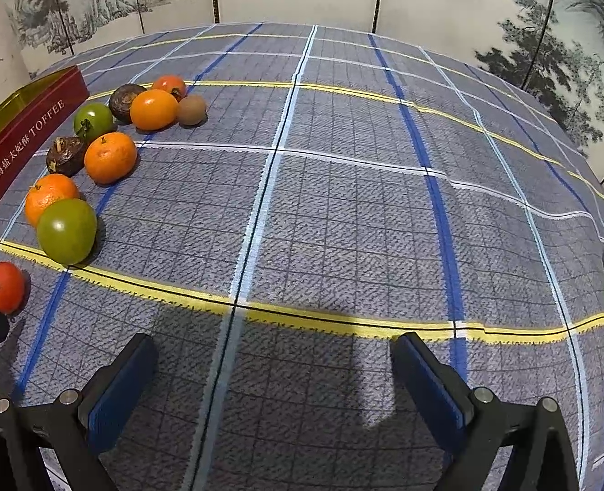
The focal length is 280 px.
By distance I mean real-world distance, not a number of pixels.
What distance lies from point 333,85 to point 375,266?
8.08 inches

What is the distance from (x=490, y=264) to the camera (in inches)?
5.55

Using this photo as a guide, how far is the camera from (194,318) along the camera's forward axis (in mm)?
114

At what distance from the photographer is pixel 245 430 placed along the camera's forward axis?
0.09 metres

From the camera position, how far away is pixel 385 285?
0.427 feet

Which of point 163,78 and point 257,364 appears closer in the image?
point 257,364

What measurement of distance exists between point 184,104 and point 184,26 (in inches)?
37.40

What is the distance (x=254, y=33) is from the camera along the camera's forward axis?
37.2 centimetres

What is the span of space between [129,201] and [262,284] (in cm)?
10.2

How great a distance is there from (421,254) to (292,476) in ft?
0.40

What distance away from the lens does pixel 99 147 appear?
13.8 centimetres

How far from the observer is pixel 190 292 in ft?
0.40

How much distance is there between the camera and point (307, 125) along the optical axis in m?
0.20

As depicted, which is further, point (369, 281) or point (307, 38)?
point (307, 38)

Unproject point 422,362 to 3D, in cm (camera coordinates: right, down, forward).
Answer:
(4.3, 4.0, 8.4)

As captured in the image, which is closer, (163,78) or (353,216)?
(353,216)

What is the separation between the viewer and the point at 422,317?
122 millimetres

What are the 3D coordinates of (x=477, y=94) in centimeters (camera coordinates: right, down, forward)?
(26.5, -22.3, 31.1)

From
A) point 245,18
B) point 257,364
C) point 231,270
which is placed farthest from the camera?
point 245,18

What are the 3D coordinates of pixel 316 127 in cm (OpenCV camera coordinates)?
(1.2, -8.9, 19.9)

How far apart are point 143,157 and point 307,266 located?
0.14 meters

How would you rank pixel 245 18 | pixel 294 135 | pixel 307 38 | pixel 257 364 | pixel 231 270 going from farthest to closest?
pixel 245 18 > pixel 307 38 > pixel 294 135 > pixel 231 270 > pixel 257 364

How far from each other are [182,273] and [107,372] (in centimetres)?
6.5
